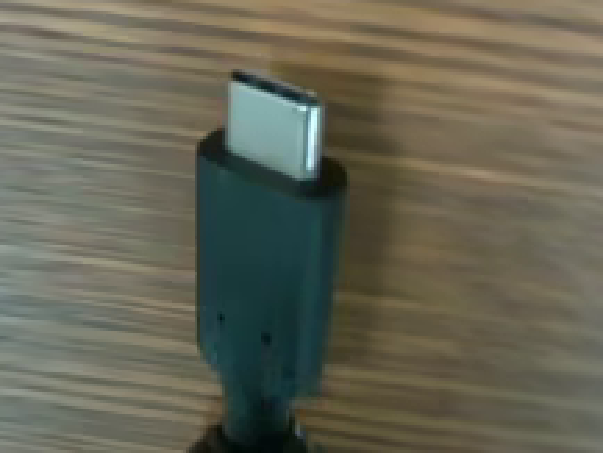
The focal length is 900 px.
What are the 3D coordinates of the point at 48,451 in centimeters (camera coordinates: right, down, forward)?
(-2.7, 2.4, 9.8)

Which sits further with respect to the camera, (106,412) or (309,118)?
(106,412)

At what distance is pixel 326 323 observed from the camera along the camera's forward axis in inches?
3.31

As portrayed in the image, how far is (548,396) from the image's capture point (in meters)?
0.093

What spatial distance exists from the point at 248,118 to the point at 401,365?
0.032 meters

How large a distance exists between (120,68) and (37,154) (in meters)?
0.012

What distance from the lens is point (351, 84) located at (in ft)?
0.249

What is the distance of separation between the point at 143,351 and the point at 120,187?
1.9 centimetres

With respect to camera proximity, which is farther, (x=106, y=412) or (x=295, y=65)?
(x=106, y=412)

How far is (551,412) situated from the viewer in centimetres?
9.5

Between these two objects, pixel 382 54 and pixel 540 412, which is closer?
pixel 382 54

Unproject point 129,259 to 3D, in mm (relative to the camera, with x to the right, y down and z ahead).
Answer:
(-16, 3, 85)

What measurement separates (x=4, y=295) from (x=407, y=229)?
40 mm

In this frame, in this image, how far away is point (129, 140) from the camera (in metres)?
0.079

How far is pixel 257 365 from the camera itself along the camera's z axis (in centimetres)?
8.6

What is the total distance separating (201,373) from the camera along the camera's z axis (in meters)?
0.093

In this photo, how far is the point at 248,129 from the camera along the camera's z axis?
0.075 m

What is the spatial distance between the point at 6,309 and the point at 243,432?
2.6 centimetres

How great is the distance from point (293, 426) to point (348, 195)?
2.6 cm

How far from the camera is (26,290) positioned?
87mm

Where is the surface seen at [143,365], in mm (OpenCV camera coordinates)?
(-16, 14, 92)
